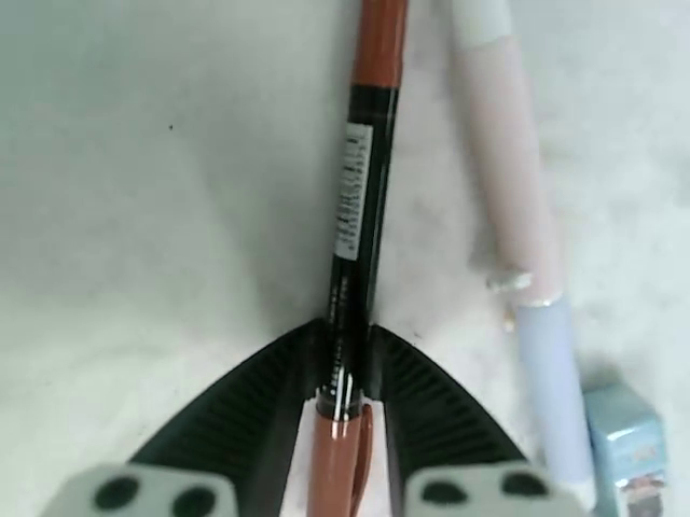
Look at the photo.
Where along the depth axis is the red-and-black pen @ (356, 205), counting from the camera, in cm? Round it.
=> 11 centimetres
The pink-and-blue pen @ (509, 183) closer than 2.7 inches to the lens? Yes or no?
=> no
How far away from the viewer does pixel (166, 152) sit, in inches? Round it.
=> 4 inches
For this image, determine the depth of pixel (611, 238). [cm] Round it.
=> 13 centimetres
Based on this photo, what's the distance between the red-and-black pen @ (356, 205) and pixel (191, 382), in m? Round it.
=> 0.06 metres
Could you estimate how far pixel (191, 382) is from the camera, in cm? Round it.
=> 13 centimetres
